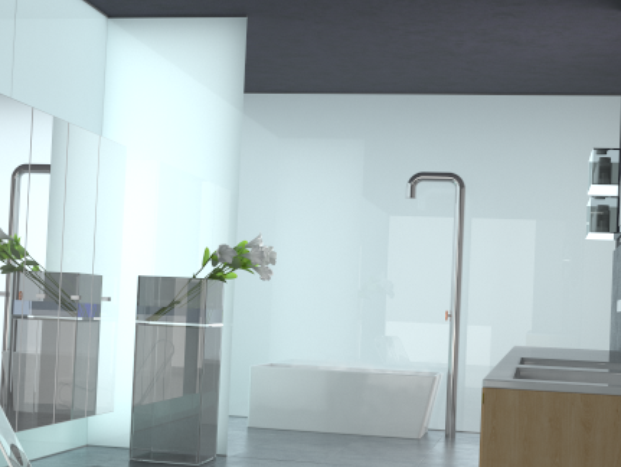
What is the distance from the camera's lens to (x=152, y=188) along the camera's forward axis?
11.1 metres

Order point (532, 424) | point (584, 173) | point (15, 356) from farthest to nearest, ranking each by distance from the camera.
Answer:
point (584, 173) → point (15, 356) → point (532, 424)

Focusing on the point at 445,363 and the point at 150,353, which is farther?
the point at 445,363

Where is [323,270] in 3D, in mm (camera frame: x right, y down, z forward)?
(144, 423, 14673)

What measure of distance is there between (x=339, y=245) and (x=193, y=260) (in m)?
3.91

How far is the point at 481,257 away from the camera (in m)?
14.4

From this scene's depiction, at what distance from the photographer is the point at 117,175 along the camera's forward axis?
10.4 m

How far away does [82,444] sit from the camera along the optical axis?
10.9 metres

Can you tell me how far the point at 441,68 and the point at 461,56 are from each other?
63cm

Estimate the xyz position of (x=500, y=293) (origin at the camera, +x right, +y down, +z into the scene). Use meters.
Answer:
(2.10, 0.67, 14.31)

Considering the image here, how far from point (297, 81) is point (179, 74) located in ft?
10.6

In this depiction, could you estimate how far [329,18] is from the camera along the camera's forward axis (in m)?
11.0

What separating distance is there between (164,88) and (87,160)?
1.64 metres

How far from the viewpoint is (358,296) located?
14582mm

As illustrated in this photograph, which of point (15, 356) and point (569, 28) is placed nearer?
point (15, 356)

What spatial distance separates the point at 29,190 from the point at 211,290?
2.11 metres

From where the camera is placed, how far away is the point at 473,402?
14.3m

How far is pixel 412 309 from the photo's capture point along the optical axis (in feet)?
47.5

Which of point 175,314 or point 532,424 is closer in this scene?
point 532,424

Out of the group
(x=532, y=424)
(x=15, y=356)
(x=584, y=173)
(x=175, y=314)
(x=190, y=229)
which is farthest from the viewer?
(x=584, y=173)

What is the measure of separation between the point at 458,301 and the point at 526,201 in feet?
4.99

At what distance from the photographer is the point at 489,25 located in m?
11.1

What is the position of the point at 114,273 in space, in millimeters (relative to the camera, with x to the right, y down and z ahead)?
(-1614, 326, 10433)
